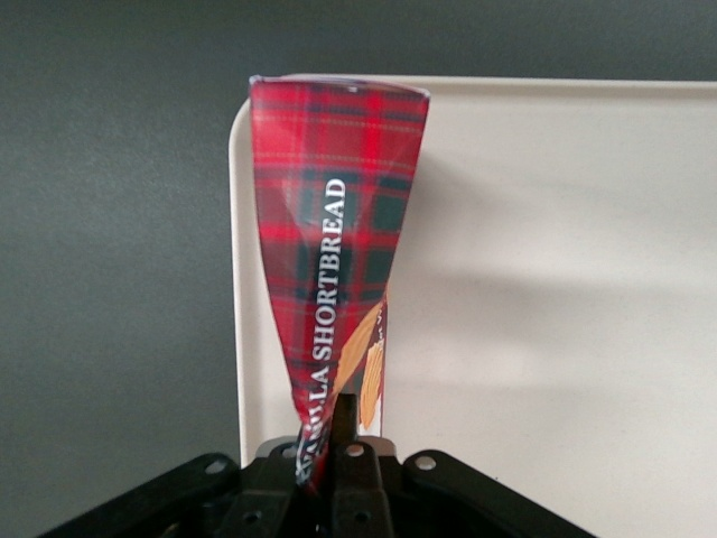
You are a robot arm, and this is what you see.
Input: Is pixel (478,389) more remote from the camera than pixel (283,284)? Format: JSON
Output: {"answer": true}
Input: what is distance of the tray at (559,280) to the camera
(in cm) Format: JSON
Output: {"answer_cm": 21.6}
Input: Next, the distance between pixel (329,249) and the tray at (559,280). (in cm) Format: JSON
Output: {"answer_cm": 16.5}
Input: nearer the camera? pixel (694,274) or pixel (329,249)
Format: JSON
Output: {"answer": "pixel (329,249)"}
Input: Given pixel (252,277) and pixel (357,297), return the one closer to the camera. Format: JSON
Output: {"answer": "pixel (357,297)"}
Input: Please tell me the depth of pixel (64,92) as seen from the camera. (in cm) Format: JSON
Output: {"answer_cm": 20.1}
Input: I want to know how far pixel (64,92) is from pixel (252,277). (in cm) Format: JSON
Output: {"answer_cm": 12.2}
